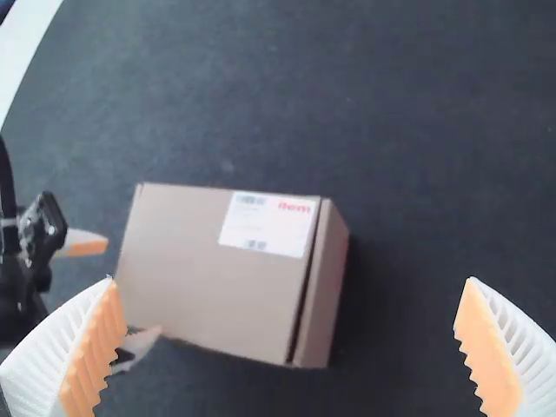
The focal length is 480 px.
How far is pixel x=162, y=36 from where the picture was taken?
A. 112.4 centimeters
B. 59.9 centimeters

B.

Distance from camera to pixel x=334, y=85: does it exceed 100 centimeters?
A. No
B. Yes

A.

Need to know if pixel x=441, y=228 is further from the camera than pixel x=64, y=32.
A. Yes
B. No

B.

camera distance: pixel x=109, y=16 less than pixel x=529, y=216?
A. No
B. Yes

A.

